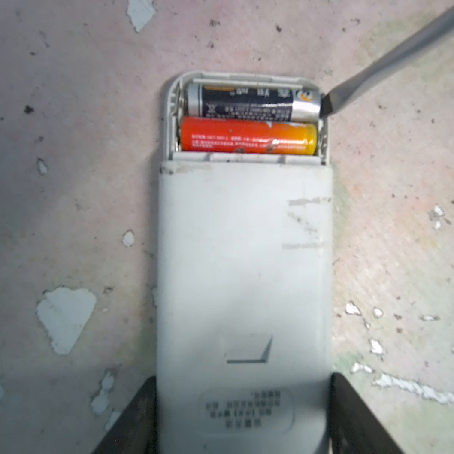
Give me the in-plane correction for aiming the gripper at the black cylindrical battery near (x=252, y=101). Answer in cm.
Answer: 0.5 right, 7.7 up
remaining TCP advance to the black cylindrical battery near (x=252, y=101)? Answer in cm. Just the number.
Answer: 4.4
